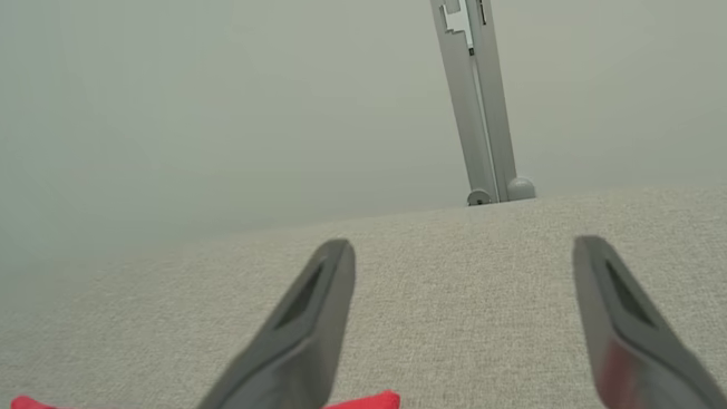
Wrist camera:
- In this image, is the spot at pixel <689, 203> over 71 centimetres away from the camera? Reply YES or NO.
- NO.
- How far is the spot at pixel <17, 313> from where the picture was taken in cm? A rough figure will do. Spell it out.
- Fifty-three centimetres.
- distance the spot at pixel <17, 313> and the spot at pixel <689, 203>
(Unit: cm) A rough figure will do. Spell it out.
- Fifty-eight centimetres.
- distance camera the spot at pixel <100, 276>
(Unit: cm) A rough figure will do. Spell it out.
- Fifty-five centimetres.
- Give me the range from the camera to the spot at pixel <74, 338>. (Unit: cm) A rough figure will do. Spell it out.
- Forty-five centimetres.
- I need to know: is the spot at pixel <354, 155> over 40 centimetres from the camera? Reply YES or NO.
- YES.
- How far away does the spot at pixel <432, 264> sit from the point where this was shot in cm? A rough figure will do. Spell it out.
- Forty centimetres.
- Give me the range from the camera to the spot at pixel <651, 41>. (Unit: cm) A rough figure will do. Spell it out.
- Sixty-six centimetres.
